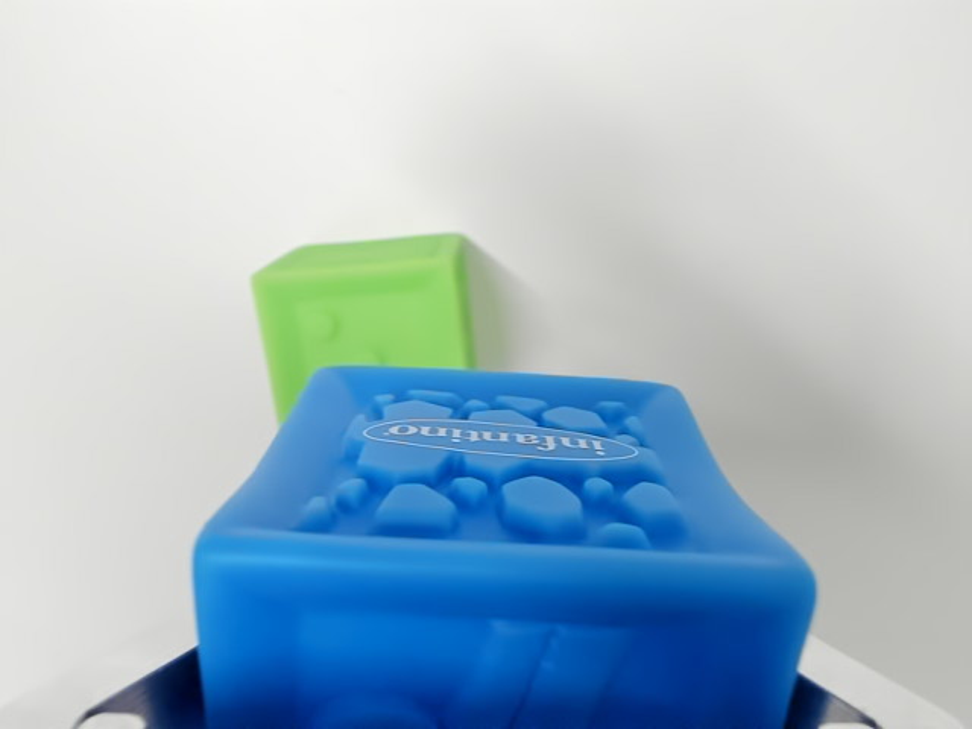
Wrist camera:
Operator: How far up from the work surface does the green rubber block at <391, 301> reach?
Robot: It's 5.3 centimeters tall.
